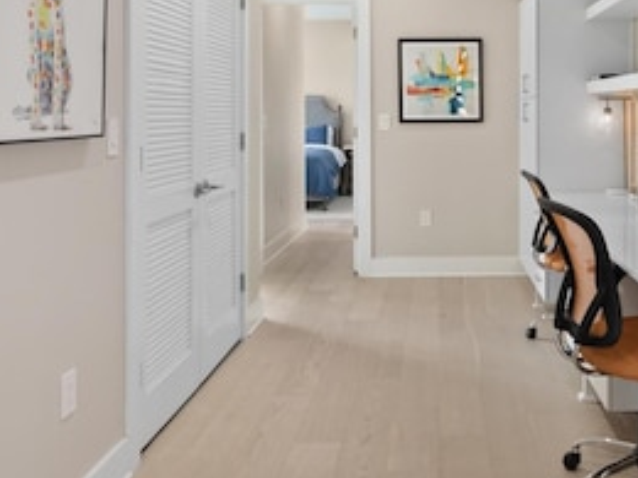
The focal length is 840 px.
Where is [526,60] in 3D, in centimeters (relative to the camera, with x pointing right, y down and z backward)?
(139, -120, -541)

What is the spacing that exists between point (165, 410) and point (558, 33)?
3.25 m

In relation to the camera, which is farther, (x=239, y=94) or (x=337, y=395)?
(x=239, y=94)

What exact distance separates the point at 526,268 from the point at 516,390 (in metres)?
2.14

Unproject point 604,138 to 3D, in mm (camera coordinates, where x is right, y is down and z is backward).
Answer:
(1779, -624, -5010)

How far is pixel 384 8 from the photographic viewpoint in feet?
20.0

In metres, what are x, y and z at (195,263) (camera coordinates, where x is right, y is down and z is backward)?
(-0.52, 0.10, -3.73)

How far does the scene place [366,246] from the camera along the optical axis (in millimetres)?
6278

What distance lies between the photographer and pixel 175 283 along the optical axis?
138 inches

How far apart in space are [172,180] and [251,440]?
1.06 m

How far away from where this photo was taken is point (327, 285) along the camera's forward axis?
19.8ft

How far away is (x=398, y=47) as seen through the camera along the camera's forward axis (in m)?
6.12

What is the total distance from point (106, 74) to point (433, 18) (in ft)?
12.6

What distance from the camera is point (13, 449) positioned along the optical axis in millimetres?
2248

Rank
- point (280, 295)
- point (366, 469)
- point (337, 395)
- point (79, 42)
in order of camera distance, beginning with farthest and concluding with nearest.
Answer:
1. point (280, 295)
2. point (337, 395)
3. point (366, 469)
4. point (79, 42)

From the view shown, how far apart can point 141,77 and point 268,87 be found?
13.9 ft

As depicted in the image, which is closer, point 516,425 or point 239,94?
point 516,425

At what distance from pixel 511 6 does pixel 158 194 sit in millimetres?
3736

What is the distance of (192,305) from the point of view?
12.2 ft

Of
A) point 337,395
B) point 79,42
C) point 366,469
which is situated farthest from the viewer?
point 337,395

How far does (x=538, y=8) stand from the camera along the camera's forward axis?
4991 millimetres

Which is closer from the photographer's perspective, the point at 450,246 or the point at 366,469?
the point at 366,469

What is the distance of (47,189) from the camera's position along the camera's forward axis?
239 centimetres
